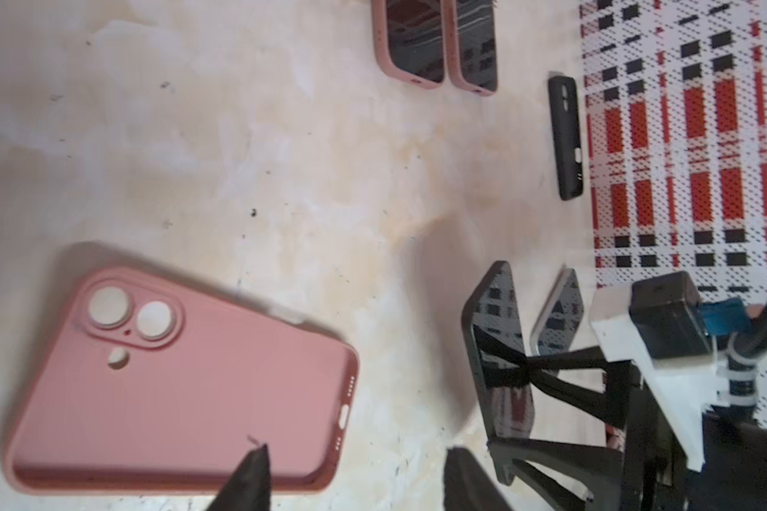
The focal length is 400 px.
[request] Does the TCP fall short of the pink phone case seen at (x=241, y=381) after 15 cm along its heading?
Options: No | Yes
[reply] No
[request] Is the gripper more to the left than the pink phone case seen at (x=241, y=381) is?
Options: Yes | No
[reply] No
